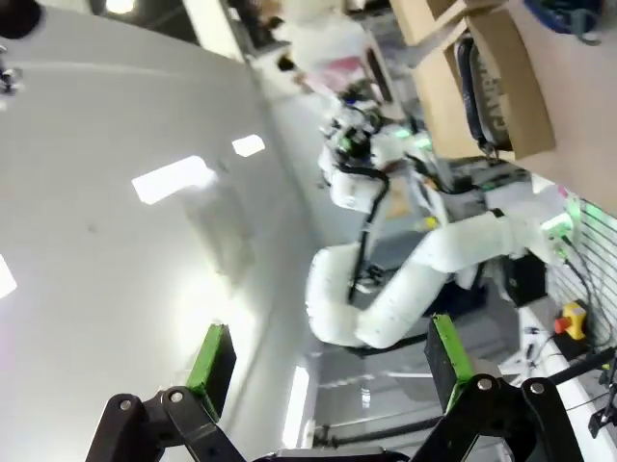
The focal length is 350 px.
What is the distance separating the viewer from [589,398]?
0.573 m

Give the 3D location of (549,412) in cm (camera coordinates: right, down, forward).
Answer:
(6.6, 4.8, 7.2)

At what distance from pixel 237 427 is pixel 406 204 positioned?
8.103 feet

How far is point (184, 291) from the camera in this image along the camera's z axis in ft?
7.863

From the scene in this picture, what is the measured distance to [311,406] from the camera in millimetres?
3460

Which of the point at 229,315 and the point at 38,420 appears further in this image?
the point at 229,315

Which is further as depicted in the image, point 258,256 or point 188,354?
point 258,256

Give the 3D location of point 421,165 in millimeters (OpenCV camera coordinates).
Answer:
(858, -559, 2540)

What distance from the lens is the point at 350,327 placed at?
2.819 feet

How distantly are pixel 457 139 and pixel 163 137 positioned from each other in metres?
2.625

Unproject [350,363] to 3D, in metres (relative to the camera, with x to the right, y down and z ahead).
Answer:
(0.478, 1.427, 3.843)

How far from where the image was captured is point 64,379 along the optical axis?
127.2 cm

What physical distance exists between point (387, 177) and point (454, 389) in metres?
0.868

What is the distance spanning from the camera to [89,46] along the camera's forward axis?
1.984 m

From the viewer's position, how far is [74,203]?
1.669 meters

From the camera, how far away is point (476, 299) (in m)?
2.680

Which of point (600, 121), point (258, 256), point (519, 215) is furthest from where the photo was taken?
point (258, 256)

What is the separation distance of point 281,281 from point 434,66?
140.01 inches

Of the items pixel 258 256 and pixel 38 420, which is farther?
pixel 258 256

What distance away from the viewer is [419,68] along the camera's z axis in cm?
75.4

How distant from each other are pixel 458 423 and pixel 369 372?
384.6 centimetres

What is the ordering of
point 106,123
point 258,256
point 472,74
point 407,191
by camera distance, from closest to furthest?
point 472,74
point 106,123
point 407,191
point 258,256

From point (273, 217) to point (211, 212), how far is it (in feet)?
4.878
